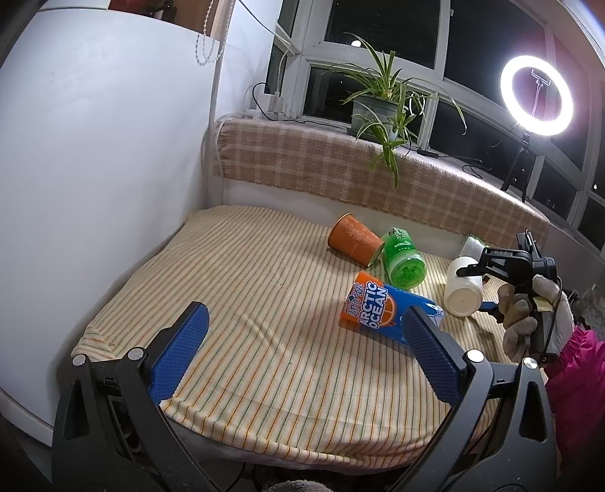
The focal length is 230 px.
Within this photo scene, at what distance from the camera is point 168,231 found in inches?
16.56

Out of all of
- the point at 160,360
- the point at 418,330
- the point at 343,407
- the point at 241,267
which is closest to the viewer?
the point at 160,360

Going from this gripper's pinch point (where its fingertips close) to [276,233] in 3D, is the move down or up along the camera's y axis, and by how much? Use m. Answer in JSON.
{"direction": "up", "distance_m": 0.047}

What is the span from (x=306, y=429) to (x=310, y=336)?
11.6 centimetres

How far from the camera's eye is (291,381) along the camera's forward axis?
0.205 m

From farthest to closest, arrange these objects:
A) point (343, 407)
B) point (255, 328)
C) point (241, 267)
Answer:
point (241, 267), point (255, 328), point (343, 407)

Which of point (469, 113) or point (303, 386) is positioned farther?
point (469, 113)

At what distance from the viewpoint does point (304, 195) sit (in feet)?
1.642

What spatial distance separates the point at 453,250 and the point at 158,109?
2.237ft

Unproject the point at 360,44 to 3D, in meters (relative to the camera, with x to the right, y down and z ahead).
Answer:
(0.288, -0.979, 0.831)

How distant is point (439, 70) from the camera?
31.15 inches

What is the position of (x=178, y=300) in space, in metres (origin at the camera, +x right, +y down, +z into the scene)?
(-0.161, 0.078, 0.263)

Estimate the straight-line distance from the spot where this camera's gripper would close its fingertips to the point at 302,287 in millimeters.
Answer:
203

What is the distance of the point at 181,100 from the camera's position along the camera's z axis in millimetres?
333

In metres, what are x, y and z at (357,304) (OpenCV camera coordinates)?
(0.063, 0.074, 0.256)

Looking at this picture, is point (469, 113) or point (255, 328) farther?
point (469, 113)

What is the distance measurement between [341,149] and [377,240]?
194 millimetres

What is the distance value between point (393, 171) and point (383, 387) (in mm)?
322

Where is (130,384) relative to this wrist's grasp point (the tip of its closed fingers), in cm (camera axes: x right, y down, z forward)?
(-5.3, 1.0, -8.4)

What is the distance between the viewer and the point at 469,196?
0.416 metres

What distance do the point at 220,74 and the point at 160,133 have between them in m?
0.212

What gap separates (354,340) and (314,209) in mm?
315

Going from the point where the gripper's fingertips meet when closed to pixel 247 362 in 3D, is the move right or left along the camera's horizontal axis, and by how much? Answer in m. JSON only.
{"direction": "left", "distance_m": 0.057}

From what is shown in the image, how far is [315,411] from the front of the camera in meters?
0.179

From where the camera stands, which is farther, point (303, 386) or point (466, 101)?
point (466, 101)

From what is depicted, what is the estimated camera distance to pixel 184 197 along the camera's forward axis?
44.8cm

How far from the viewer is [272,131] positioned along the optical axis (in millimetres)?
438
